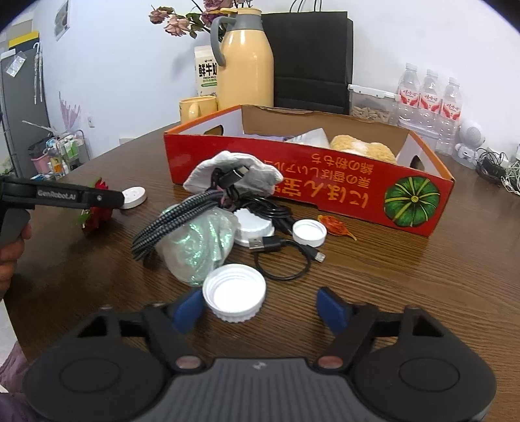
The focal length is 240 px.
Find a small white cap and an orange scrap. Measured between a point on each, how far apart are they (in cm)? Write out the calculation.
Small white cap: pixel (309, 232), depth: about 21.2 cm
Orange scrap: pixel (335, 226), depth: about 21.7 cm
Gap across the image: about 2.7 cm
Depth gap = 21.7 - 21.2 = 0.5 cm
Total distance = sqrt(gap across the image^2 + depth gap^2) = sqrt(2.7^2 + 0.5^2) = 2.7 cm
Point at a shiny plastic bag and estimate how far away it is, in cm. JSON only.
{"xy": [198, 250], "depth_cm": 15.9}
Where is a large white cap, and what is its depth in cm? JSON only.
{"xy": [234, 292], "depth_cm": 15.3}
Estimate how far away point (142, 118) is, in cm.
101.4
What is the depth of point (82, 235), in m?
0.22
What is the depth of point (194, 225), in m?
0.16
